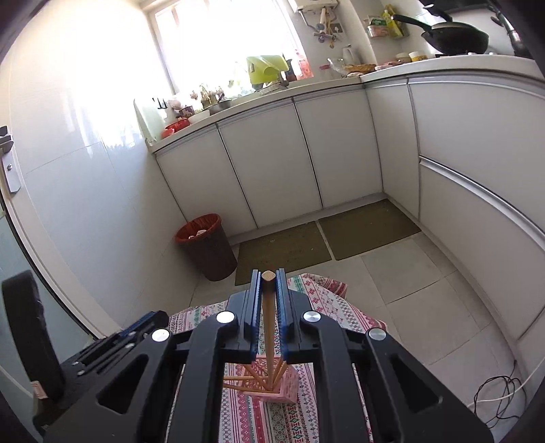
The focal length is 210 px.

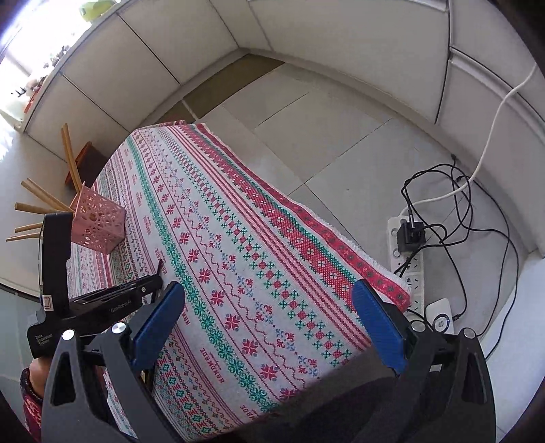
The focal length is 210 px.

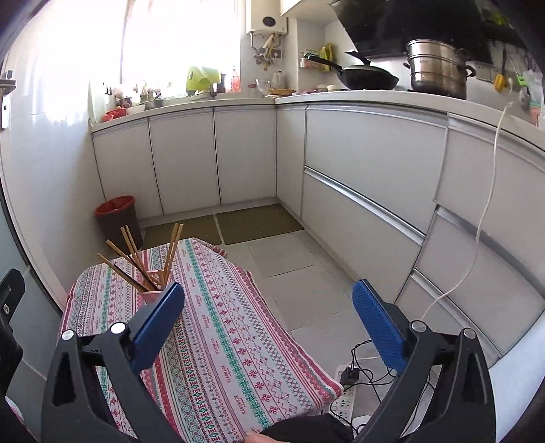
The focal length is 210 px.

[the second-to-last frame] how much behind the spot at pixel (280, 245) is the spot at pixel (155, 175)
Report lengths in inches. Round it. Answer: 5in
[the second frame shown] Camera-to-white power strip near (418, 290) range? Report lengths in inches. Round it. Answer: 12in
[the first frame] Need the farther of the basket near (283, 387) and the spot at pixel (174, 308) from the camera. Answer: the spot at pixel (174, 308)
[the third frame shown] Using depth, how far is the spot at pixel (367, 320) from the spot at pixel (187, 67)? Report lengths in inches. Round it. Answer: 67in
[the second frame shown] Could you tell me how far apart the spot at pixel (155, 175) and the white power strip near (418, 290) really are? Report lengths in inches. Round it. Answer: 20in
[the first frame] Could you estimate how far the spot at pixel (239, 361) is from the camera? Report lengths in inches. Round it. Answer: 3in
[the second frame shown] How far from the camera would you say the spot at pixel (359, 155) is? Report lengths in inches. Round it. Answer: 19in
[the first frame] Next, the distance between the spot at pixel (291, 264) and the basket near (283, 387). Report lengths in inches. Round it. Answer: 31in
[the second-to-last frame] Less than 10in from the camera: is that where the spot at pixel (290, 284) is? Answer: yes
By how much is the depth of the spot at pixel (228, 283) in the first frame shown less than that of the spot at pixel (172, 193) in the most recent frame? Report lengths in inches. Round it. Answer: 8in
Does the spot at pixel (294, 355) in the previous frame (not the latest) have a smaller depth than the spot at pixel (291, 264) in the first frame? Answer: yes
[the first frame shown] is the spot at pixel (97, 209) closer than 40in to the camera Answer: yes
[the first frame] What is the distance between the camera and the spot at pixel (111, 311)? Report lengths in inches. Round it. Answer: 20in
